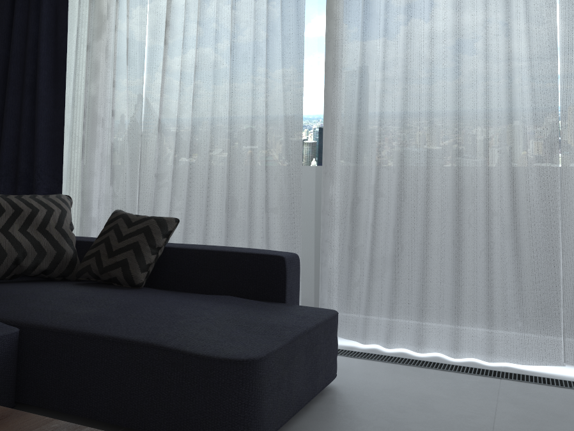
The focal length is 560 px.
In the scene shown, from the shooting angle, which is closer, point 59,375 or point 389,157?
point 59,375

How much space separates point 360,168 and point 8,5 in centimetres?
288

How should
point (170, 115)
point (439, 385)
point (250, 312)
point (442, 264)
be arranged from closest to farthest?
point (250, 312) < point (439, 385) < point (442, 264) < point (170, 115)

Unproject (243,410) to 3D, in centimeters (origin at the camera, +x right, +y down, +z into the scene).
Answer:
(-12, 55, 166)

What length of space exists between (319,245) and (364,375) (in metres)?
0.89

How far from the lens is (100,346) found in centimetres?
183

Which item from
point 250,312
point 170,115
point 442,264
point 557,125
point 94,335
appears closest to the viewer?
point 94,335

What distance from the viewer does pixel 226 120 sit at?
3385 millimetres

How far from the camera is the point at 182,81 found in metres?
3.45

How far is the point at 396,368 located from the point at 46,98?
2.86 m

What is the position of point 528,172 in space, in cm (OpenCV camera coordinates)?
(114, -21, 269)

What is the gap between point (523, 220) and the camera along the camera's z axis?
267cm

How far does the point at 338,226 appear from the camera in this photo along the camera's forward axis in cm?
304

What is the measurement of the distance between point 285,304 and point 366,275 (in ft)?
2.28

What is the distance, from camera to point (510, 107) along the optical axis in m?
2.64

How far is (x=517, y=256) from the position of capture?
8.72ft

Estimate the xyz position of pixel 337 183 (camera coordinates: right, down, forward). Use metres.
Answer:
(0.27, -0.17, 3.03)

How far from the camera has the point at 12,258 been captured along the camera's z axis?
263 centimetres

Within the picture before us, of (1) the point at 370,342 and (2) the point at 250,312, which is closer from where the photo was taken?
(2) the point at 250,312

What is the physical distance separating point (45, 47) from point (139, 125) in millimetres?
952

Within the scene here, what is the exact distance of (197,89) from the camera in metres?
3.37

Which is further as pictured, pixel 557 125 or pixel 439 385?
pixel 557 125

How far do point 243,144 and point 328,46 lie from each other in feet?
2.48
